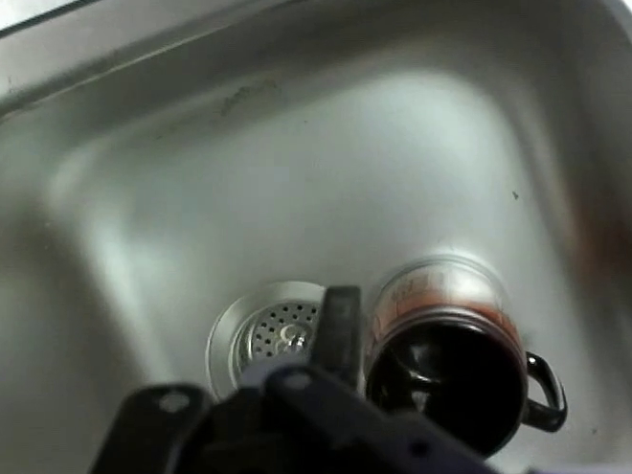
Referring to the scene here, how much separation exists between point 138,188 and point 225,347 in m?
0.126

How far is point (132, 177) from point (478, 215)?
22.8 centimetres

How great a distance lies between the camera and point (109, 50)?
0.305m

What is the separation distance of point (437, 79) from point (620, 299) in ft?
0.630

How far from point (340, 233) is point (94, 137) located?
0.162 m

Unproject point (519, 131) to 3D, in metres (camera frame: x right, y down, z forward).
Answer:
(0.132, -0.068, 0.443)

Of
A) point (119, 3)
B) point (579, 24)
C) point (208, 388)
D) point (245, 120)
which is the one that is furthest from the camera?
point (208, 388)

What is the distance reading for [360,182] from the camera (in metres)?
0.467

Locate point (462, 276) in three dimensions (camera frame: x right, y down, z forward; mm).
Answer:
(94, 25, 442)

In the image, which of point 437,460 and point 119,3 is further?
point 119,3

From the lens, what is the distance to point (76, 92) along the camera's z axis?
0.322 m

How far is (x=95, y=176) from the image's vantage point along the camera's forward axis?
0.464 metres

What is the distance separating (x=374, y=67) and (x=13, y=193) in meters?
0.220

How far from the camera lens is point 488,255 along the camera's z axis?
0.470 m

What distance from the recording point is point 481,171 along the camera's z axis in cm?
45.6

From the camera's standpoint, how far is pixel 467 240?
46.9 centimetres

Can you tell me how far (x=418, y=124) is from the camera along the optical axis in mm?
453

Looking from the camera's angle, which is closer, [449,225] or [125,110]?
[125,110]

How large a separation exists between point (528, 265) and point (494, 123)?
3.97 inches

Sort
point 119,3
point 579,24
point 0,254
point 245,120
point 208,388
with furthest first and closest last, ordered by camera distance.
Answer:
1. point 208,388
2. point 245,120
3. point 0,254
4. point 579,24
5. point 119,3

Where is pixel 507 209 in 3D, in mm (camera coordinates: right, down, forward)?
(128, -19, 460)

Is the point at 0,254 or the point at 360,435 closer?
the point at 360,435

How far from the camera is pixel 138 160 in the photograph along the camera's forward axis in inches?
18.51
